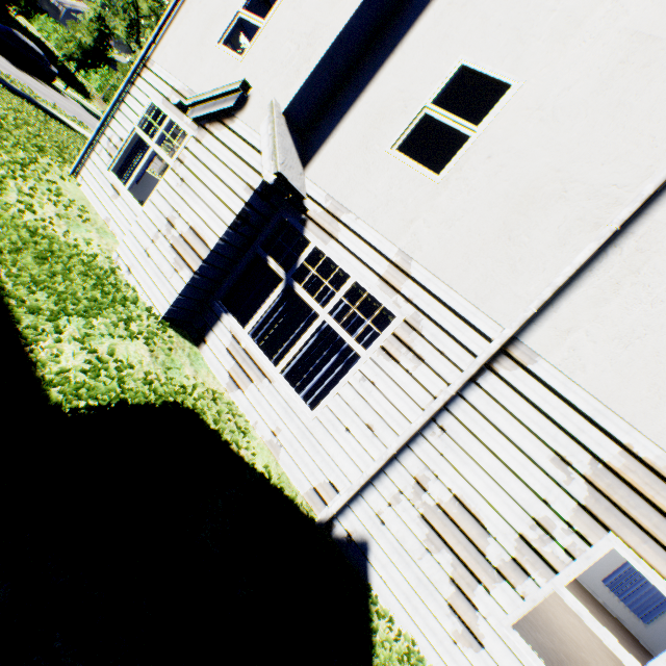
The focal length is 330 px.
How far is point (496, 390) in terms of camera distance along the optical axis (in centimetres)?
392

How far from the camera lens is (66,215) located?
638cm

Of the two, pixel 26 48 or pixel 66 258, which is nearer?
pixel 66 258

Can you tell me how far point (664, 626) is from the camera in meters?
10.1

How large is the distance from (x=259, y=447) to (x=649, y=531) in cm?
449

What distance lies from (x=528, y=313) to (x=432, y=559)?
309 centimetres

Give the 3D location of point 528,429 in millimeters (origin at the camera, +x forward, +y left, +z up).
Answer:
(3734, -2188, -1079)

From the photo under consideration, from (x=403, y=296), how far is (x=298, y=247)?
7.02ft

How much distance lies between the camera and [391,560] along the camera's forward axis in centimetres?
413

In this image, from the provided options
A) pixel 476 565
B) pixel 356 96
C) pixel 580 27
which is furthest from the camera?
pixel 356 96

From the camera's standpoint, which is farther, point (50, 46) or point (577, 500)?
point (50, 46)

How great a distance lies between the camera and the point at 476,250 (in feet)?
13.9

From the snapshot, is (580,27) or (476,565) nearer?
(476,565)

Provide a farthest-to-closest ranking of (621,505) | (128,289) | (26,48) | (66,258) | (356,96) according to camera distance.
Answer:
(26,48) → (128,289) → (356,96) → (66,258) → (621,505)

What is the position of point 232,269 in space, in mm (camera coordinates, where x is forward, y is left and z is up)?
(5875, 1772, 1129)

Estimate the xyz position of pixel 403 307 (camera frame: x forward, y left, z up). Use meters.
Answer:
(4.52, -0.95, 0.35)

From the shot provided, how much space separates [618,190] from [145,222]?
7055 mm

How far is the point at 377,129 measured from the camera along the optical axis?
16.6ft

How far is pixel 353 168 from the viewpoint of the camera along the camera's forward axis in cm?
514

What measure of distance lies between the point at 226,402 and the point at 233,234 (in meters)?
2.69

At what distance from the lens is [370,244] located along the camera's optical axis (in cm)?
484

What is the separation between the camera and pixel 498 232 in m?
4.15

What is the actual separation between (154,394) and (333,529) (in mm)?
2918
